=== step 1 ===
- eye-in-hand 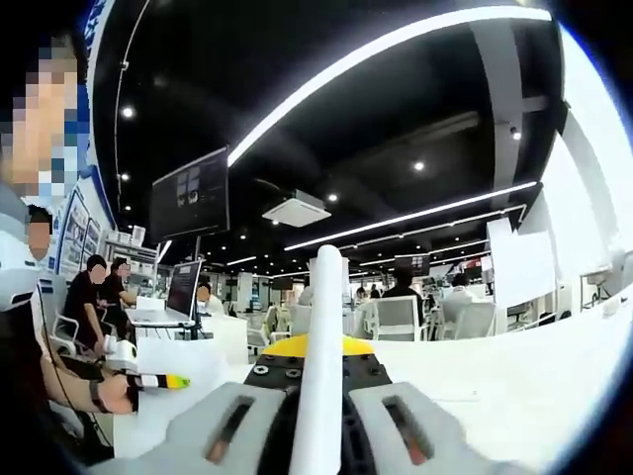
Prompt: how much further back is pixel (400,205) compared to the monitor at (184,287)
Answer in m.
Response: 3.31 m

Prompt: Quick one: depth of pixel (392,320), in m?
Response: 1.81 m

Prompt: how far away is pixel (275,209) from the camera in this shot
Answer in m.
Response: 3.56 m

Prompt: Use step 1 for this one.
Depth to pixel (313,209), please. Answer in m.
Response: 3.59 m

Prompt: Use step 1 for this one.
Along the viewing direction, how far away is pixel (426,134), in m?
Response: 2.28 m

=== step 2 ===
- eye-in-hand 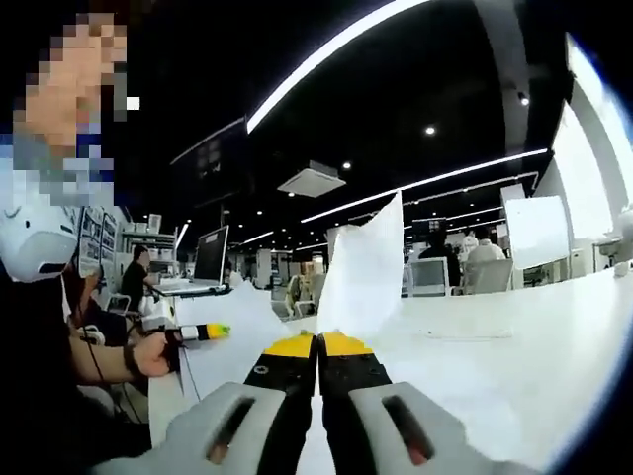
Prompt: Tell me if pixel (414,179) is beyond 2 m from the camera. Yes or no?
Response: yes

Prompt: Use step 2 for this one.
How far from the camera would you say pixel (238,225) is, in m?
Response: 5.69 m

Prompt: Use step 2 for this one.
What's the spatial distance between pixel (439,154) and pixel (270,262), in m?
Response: 4.72 m

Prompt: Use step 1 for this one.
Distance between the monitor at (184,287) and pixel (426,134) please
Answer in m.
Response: 3.05 m

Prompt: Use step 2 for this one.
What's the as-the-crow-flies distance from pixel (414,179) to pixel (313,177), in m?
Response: 2.31 m

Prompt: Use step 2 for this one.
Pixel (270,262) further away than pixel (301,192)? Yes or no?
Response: yes

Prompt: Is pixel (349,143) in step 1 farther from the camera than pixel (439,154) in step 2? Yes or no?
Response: no

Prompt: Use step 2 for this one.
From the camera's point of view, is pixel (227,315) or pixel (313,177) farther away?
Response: pixel (313,177)

